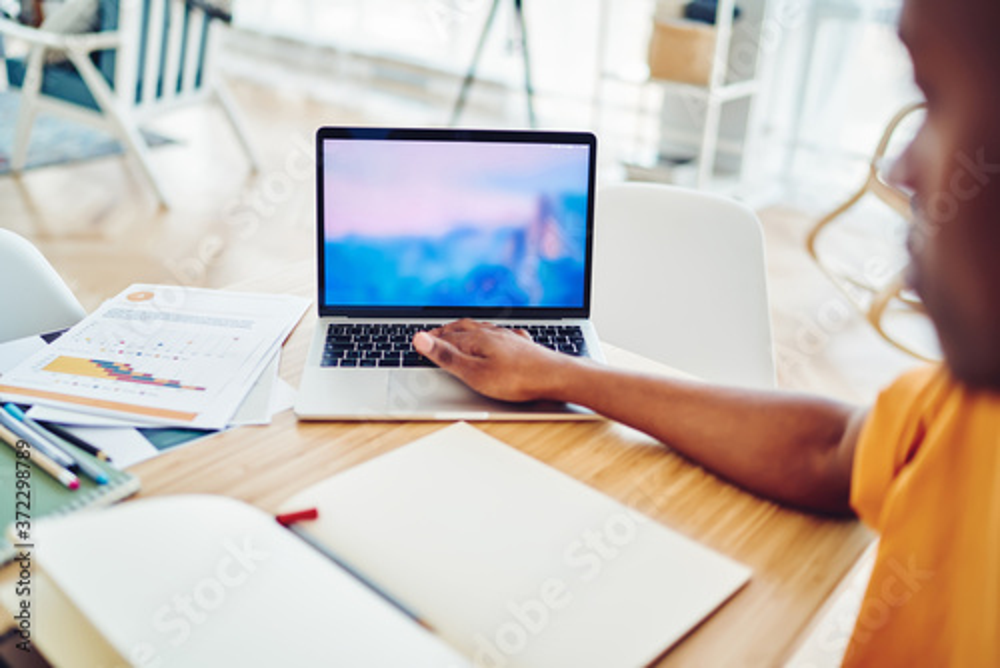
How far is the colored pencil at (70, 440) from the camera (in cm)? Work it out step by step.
Edges: (37, 420), (110, 462)
Actual size across the view ≈ 8.1 cm
Apparent size = √((110 - 37)² + (462 - 420)²) = 84 px
Focal length ≈ 900 px
Distance = focal length × actual size / apparent size = 900 × 8.1 / 84 = 86.8 cm
